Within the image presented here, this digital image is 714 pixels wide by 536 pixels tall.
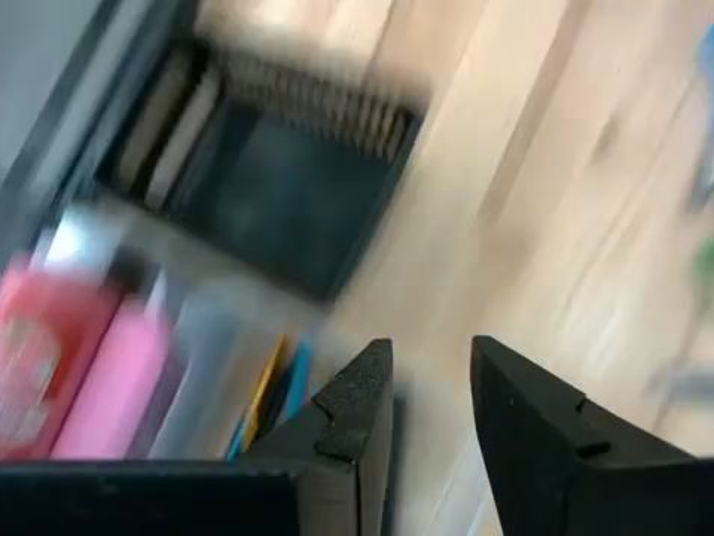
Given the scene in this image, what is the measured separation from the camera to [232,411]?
0.270 m

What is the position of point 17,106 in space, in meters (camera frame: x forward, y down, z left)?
(0.359, -0.116, 0.243)

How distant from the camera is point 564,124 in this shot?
0.831 ft

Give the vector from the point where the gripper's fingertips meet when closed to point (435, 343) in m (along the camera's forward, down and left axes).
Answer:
(0.142, 0.019, -0.024)

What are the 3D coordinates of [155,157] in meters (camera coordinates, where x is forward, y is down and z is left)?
(0.285, -0.064, 0.116)

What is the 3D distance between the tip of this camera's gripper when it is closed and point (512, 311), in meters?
0.149

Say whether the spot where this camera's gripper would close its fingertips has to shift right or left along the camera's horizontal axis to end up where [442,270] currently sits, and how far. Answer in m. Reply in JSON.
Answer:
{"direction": "right", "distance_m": 0.029}

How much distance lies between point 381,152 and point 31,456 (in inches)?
8.78

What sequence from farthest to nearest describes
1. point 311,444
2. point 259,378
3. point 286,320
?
1. point 259,378
2. point 286,320
3. point 311,444

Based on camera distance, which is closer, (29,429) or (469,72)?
(29,429)

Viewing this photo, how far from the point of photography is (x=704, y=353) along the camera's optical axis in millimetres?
217

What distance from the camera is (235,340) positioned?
0.902ft

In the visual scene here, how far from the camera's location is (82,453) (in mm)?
226

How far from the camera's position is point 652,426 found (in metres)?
0.218

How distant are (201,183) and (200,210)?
0.056 feet

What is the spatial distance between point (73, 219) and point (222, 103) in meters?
0.115

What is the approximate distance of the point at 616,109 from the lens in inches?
9.76

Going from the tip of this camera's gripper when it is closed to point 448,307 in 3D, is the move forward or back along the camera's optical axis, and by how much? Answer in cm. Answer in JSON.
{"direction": "forward", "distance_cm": 14.3}

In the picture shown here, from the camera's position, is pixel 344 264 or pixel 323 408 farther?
pixel 344 264

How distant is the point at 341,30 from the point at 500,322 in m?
0.200

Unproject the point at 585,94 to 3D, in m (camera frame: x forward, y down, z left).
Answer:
(0.253, -0.094, -0.124)

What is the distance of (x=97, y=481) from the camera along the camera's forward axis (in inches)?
1.43

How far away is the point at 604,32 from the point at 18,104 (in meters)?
0.392

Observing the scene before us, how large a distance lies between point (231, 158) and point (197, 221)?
1.69 inches

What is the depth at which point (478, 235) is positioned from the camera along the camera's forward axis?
25.4cm

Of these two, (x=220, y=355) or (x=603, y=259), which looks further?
(x=220, y=355)

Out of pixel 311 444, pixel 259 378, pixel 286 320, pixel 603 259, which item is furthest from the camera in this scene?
pixel 259 378
